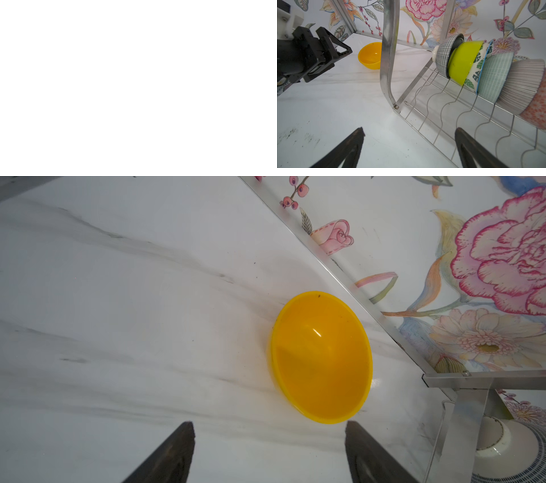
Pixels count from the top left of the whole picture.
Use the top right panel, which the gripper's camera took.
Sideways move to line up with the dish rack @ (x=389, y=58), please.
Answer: left by 2.5 centimeters
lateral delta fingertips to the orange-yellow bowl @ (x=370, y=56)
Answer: left by 14.7 centimeters
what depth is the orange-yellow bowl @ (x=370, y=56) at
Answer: 37.8 centimeters
